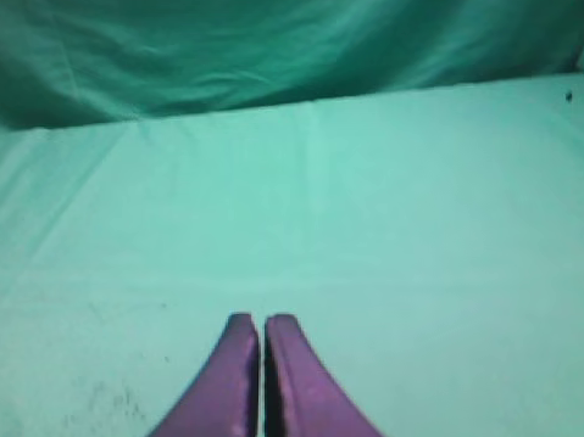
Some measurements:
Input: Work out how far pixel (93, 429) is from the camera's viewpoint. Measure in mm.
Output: 338
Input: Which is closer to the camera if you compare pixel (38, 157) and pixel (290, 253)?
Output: pixel (290, 253)
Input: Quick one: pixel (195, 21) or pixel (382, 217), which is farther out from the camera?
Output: pixel (195, 21)
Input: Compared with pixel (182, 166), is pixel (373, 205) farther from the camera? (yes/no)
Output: No
